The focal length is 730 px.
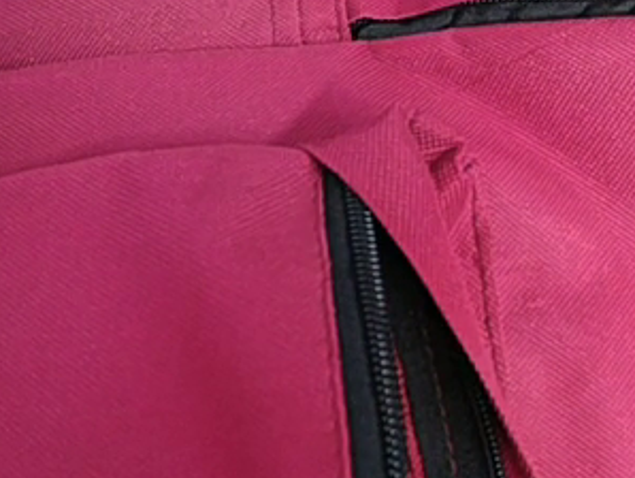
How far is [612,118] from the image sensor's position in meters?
0.154

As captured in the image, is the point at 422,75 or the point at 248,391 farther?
the point at 422,75

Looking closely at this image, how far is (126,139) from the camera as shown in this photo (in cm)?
16.4

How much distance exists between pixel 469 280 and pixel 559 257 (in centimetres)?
2.2

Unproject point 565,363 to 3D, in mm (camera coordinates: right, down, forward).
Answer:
(55, 27, 154)

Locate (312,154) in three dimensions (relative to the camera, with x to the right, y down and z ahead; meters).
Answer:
(-0.001, -0.017, 0.145)

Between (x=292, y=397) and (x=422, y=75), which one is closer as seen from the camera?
(x=292, y=397)

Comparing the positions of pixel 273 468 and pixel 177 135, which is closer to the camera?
pixel 273 468

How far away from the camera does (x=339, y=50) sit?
0.178 meters

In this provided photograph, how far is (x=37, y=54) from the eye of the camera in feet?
0.554

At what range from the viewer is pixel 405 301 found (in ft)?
0.450

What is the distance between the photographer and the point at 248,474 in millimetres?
123

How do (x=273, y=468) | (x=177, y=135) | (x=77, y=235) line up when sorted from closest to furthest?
(x=273, y=468) < (x=77, y=235) < (x=177, y=135)

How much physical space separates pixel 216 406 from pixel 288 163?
1.94 inches

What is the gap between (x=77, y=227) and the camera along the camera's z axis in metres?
0.144

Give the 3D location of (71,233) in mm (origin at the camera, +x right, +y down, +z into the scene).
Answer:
(-50, -2, 144)

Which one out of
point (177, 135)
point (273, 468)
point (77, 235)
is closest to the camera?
point (273, 468)

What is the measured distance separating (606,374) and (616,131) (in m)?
0.054

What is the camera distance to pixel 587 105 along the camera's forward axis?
0.156 metres

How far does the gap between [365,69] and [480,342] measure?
0.237 feet

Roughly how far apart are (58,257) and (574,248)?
0.367ft

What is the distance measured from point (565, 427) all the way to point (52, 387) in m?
0.108

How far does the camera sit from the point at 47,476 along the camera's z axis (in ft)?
0.412
